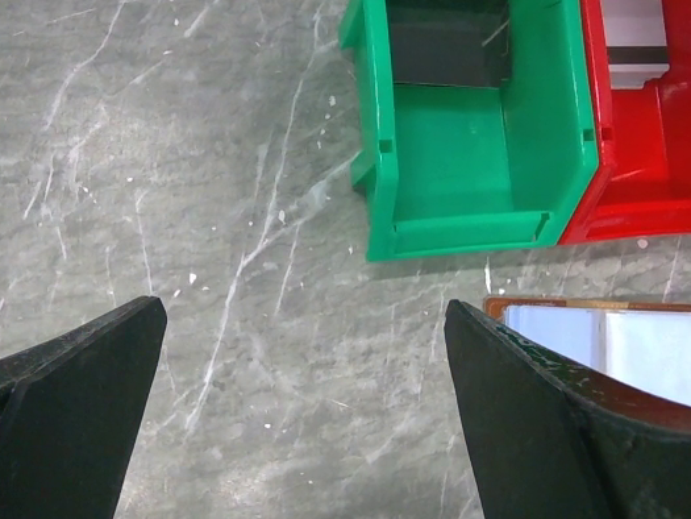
the surface at (566, 236) distance to camera: 12.5 inches
camera range to the surface at (328, 20): 13.2 inches
camera range to the surface at (603, 11): 13.8 inches
measured distance the surface at (603, 11) to the surface at (328, 20): 7.3 inches
the surface at (124, 150) depth estimate: 12.2 inches
the surface at (441, 269) distance to camera: 13.5 inches
